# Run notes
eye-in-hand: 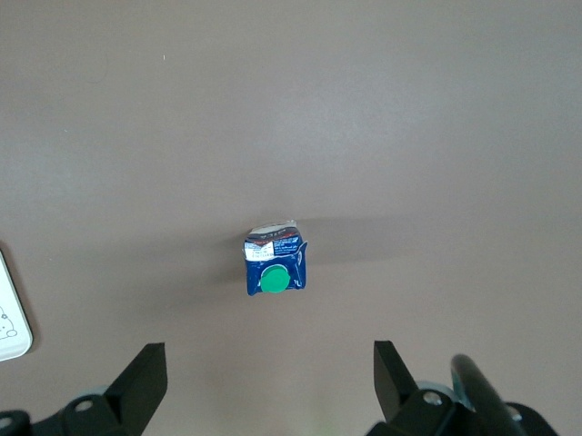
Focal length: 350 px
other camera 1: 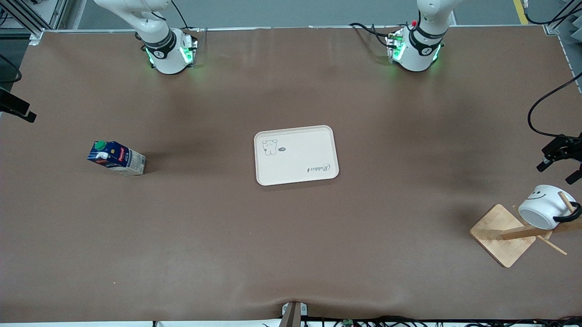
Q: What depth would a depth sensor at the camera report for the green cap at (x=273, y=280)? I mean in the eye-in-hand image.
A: 16.0 in
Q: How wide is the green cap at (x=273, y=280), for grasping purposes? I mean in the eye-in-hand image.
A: 1.4 in
